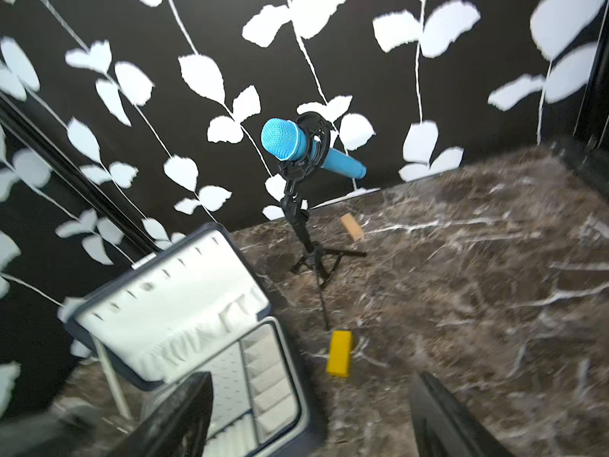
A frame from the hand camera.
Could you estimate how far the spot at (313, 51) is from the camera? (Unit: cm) 48.6 cm
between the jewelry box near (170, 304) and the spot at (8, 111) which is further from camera The spot at (8, 111)
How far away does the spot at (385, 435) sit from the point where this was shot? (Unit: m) 0.298 m
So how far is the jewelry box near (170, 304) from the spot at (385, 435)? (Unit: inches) 12.7 in
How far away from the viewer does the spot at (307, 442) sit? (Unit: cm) 29.0 cm
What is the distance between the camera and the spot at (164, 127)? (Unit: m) 0.624 m
